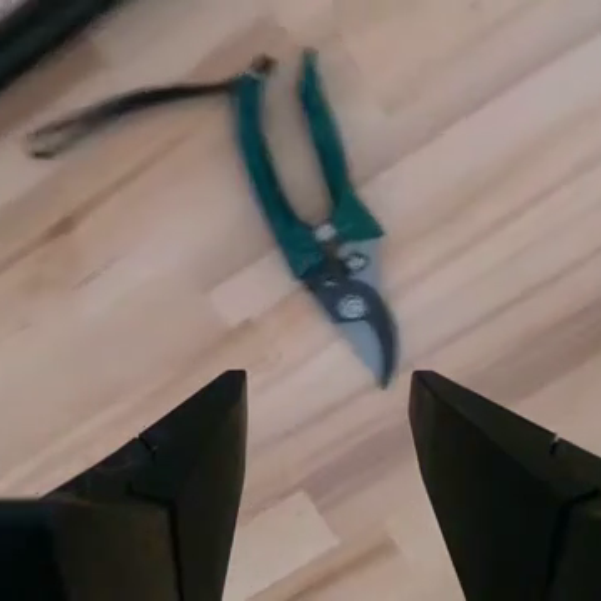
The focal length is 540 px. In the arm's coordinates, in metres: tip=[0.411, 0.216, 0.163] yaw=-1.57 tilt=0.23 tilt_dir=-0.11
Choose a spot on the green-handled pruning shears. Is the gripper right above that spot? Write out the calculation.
Green-handled pruning shears: pixel (353, 308)
Where the gripper would land: (296, 302)
Error right in the image ≈ 0.028 m
Error up in the image ≈ -0.002 m
Image right, in the arm's axes = (cos(yaw), sin(yaw)) = (cos(-1.57), sin(-1.57)) = (0.001, -1.000)
Image up, in the arm's axes = (-sin(yaw), cos(yaw)) = (1.000, 0.001)
Move = error right × image right + error up × image up = 0.028 × (0.001, -1.000) + (-0.002) × (1.000, 0.001) = (-0.002, -0.028) m
Goal = tip + move = (0.411, 0.216) + (-0.002, -0.028) = (0.409, 0.188) m
Length of the move = √((-0.002)² + (-0.028)²) = 0.028 m
Lined up (within 0.02 m)? 0.028 ≥ 0.02, so no
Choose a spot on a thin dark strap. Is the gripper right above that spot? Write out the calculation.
Thin dark strap: pixel (146, 97)
Where the gripper would land: (296, 302)
Error right in the image ≈ -0.072 m
Error up in the image ≈ 0.099 m
Image right, in the arm's axes = (cos(yaw), sin(yaw)) = (cos(-1.57), sin(-1.57)) = (0.001, -1.000)
Image up, in the arm's axes = (-sin(yaw), cos(yaw)) = (1.000, 0.001)
Move = error right × image right + error up × image up = -0.072 × (0.001, -1.000) + 0.099 × (1.000, 0.001) = (0.099, 0.072) m
Goal = tip + move = (0.411, 0.216) + (0.099, 0.072) = (0.510, 0.288) m
Length of the move = √(0.099² + 0.072²) = 0.122 m
Lined up (within 0.02 m)? 0.122 ≥ 0.02, so no
